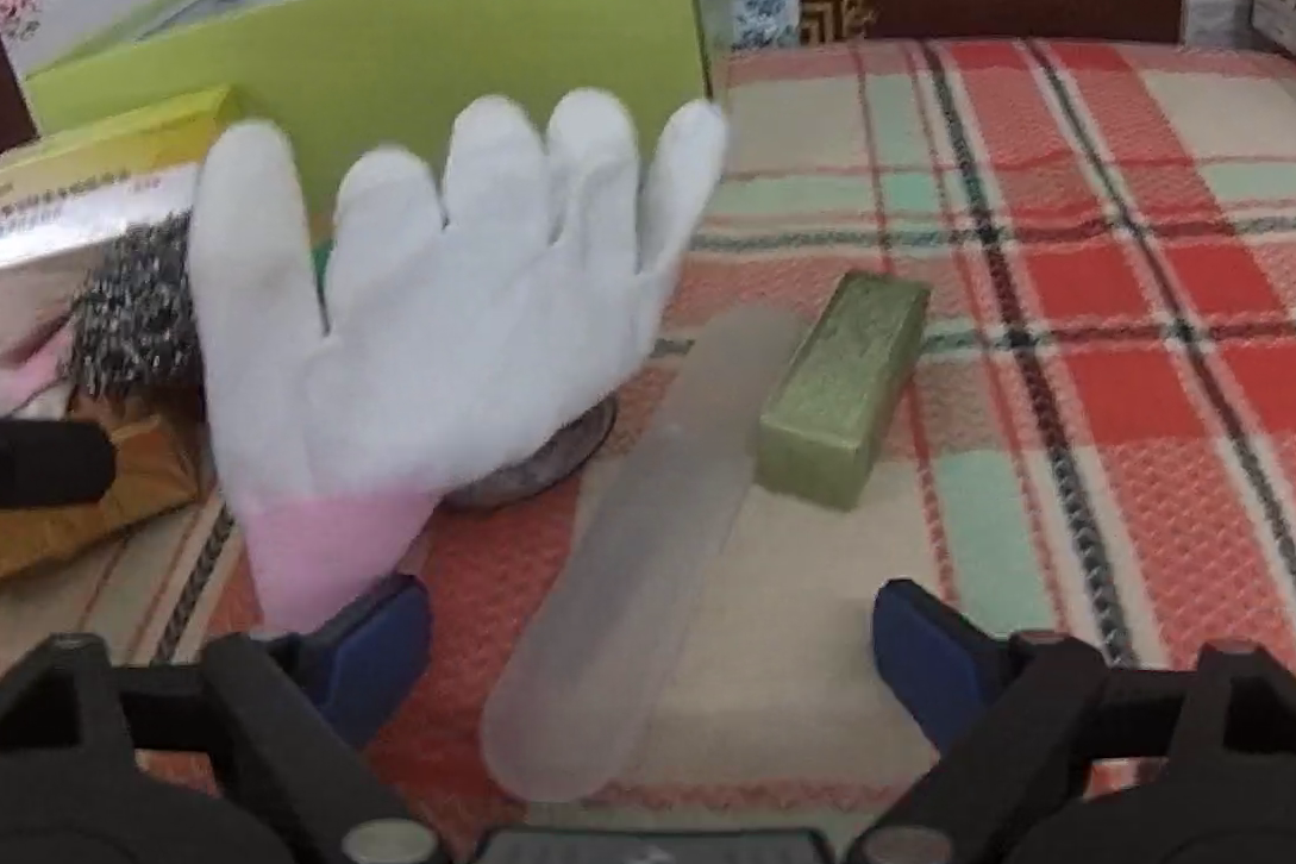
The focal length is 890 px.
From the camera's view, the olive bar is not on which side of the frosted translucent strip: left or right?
Left
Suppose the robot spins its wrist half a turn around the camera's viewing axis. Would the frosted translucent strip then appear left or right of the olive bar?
Right
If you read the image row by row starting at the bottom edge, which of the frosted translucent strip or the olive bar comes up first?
The frosted translucent strip
